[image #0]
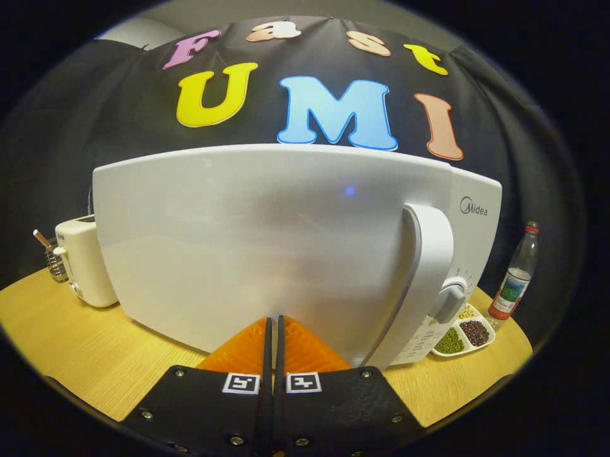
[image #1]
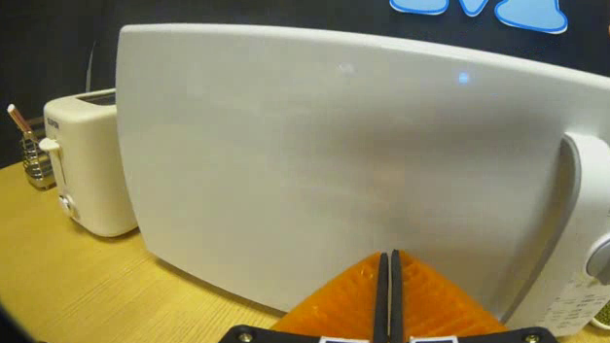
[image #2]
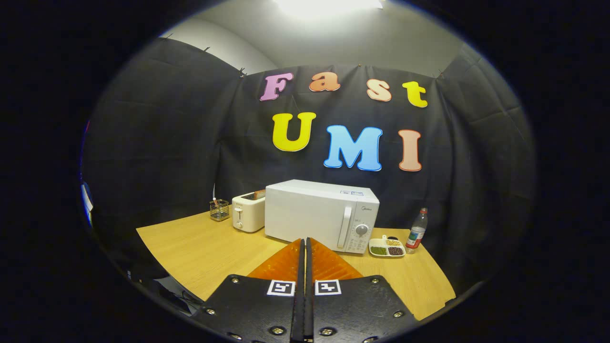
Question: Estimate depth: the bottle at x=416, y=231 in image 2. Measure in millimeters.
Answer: 435 millimetres

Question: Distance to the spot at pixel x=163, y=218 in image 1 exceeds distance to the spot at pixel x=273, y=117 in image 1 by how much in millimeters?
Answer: 84 millimetres

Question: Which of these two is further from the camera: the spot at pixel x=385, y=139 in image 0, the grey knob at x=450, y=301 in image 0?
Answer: The spot at pixel x=385, y=139 in image 0

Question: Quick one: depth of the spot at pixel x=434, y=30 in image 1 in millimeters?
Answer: 470 millimetres

